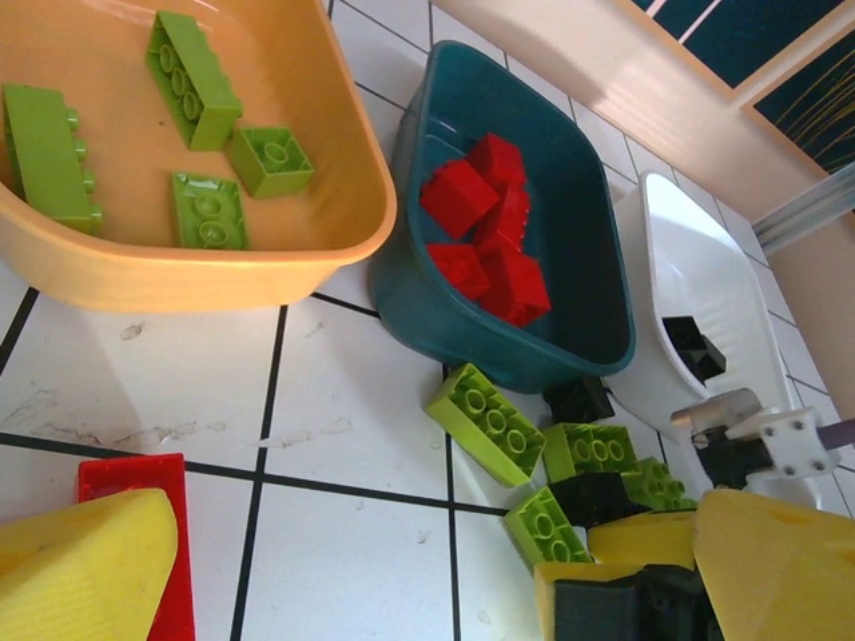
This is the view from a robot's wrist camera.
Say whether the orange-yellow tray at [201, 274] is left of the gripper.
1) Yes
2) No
1
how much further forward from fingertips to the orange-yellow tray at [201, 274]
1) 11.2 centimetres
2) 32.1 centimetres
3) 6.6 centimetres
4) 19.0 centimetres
1
